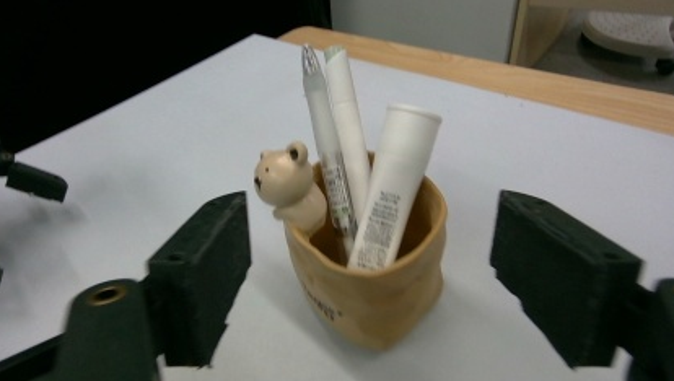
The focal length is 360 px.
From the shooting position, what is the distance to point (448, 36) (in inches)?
55.78

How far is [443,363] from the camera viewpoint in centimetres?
17.9

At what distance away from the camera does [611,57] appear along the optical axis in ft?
4.93

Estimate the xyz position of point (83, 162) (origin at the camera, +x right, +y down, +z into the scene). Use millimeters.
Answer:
(-269, -30, 376)

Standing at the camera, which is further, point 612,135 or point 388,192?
point 612,135

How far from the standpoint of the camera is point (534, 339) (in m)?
0.18

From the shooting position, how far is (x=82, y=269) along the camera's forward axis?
0.27 meters

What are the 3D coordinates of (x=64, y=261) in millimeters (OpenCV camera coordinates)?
(-212, 55, 275)

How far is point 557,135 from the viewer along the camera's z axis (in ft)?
0.93

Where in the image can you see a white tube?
(394, 184)

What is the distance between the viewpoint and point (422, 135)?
0.15m

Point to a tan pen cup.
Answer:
(370, 269)

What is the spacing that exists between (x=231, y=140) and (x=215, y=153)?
0.02 meters

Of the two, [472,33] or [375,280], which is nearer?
[375,280]

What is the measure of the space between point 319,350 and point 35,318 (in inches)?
7.93

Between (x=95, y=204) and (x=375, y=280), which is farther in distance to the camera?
(x=95, y=204)

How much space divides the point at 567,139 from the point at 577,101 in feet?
0.31

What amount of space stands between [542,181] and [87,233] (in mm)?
361

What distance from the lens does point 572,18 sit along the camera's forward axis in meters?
1.74
